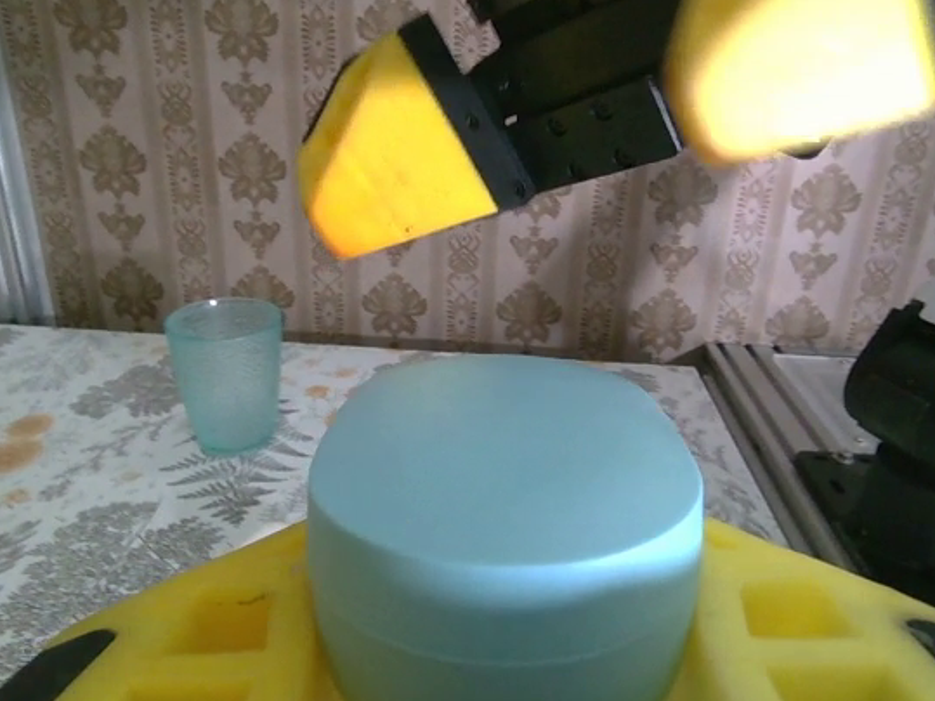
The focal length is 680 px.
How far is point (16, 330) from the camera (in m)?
0.661
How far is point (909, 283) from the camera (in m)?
0.683
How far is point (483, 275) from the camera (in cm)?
69.4
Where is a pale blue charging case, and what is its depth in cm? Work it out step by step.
Position in the image: (507, 519)
Edge pixels: (309, 537), (701, 537)
Apparent size = 701 − 309 = 392 px
True size ≈ 3.4 cm
Depth = focal length × true size / apparent size = 680 × 3.4 / 392 = 5.9 cm
